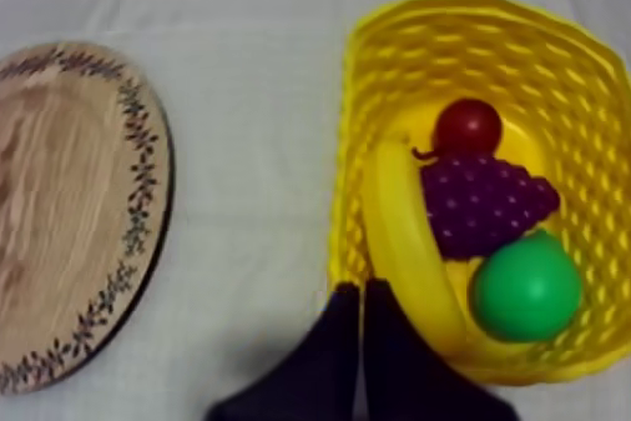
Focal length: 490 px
Question: open gripper how much for the green fruit? Measure in mm.
Answer: 64 mm

Question: Between the green fruit and the yellow basket, which is further from where the shot was taken?
Answer: the yellow basket

Question: What's the distance to the banana from the camera position? Measure in mm.
Answer: 251 mm

